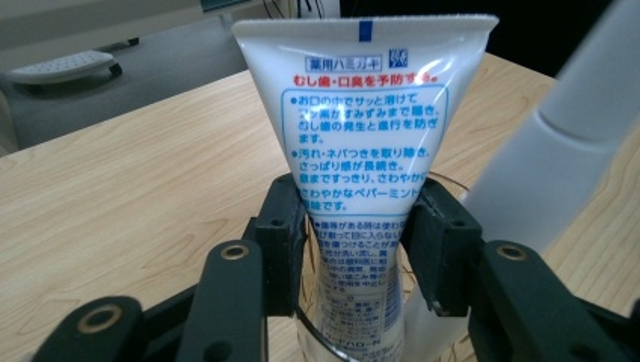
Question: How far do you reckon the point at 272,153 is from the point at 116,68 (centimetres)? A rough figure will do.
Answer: About 152 cm

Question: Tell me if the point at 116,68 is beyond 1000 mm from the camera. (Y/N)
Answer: Y

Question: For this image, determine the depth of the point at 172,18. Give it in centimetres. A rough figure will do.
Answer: About 111 cm

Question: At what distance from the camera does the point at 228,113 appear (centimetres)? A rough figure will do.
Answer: About 33 cm

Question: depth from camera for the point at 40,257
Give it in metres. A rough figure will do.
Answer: About 0.22 m

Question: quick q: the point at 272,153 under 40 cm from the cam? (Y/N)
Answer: Y

